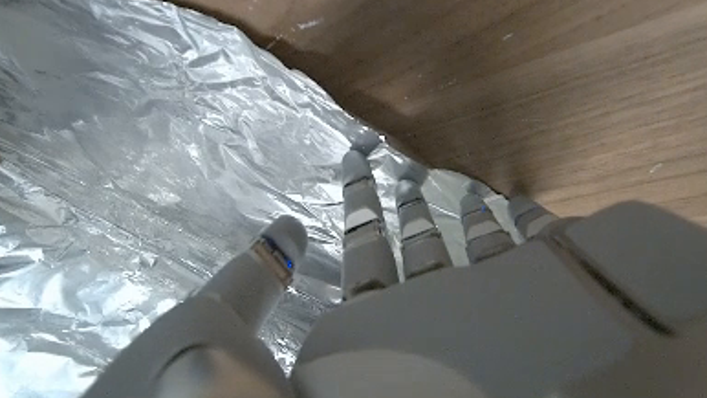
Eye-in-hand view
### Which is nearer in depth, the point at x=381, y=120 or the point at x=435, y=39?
the point at x=435, y=39

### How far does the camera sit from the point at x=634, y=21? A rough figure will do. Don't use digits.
five inches

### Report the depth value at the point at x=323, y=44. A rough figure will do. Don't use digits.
six inches

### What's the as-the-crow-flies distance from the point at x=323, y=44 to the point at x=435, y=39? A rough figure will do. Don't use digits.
two inches

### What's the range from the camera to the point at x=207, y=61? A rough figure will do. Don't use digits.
six inches

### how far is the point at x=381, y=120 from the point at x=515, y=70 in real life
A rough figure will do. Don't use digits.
two inches

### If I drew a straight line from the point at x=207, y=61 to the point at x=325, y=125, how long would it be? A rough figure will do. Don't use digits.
two inches

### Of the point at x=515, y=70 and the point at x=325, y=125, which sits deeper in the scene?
the point at x=325, y=125

